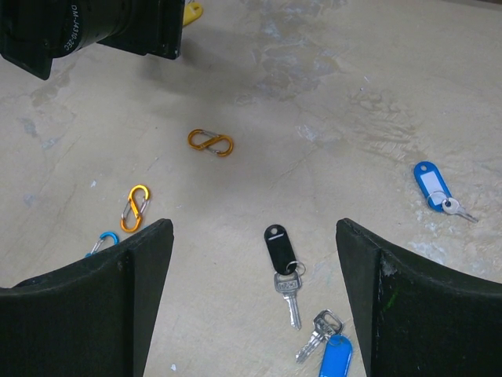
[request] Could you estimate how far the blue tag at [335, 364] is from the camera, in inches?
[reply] 10.3 in
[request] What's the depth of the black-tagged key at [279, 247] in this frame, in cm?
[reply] 29.1 cm
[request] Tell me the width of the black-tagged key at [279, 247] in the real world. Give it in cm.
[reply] 2.1 cm
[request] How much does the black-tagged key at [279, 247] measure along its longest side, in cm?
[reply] 4.8 cm
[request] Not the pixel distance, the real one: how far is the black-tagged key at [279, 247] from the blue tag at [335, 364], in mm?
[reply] 110 mm
